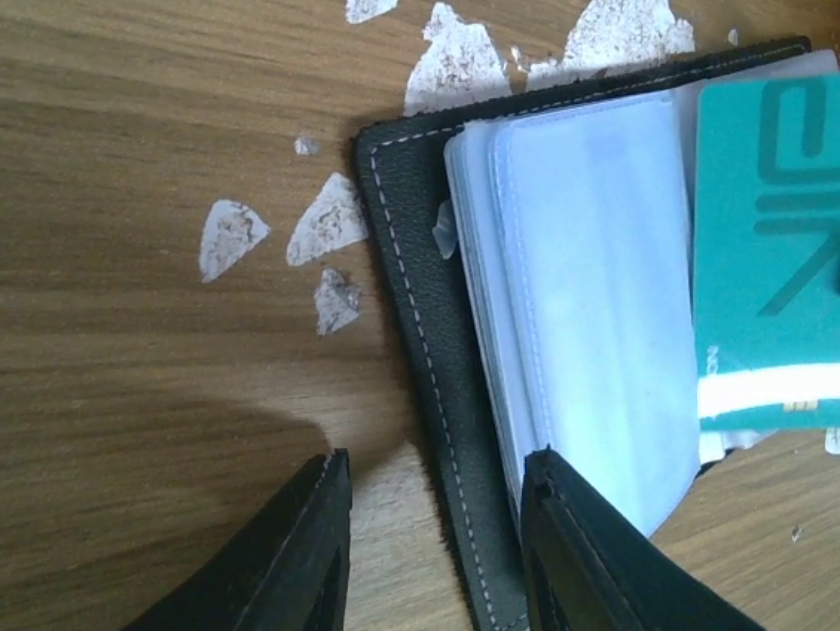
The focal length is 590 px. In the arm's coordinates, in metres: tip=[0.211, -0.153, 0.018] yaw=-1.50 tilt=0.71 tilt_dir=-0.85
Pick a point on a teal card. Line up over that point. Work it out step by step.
Teal card: pixel (800, 158)
Where the gripper would land: (398, 468)
Error right in the picture ≈ 0.089 m
Error up in the picture ≈ 0.059 m
Picture right, in the arm's axes = (cos(yaw), sin(yaw)) = (cos(-1.50), sin(-1.50)) = (0.071, -0.997)
Picture up, in the arm's axes = (-sin(yaw), cos(yaw)) = (0.997, 0.071)
Move = error right * picture right + error up * picture up = 0.089 * (0.071, -0.997) + 0.059 * (0.997, 0.071) = (0.065, -0.085) m
Target = tip + move = (0.211, -0.153) + (0.065, -0.085) = (0.276, -0.238) m
Distance to move = sqrt(0.065^2 + (-0.085)^2) = 0.107 m
Lined up before the move (within 0.02 m)? 0.107 >= 0.02, so no
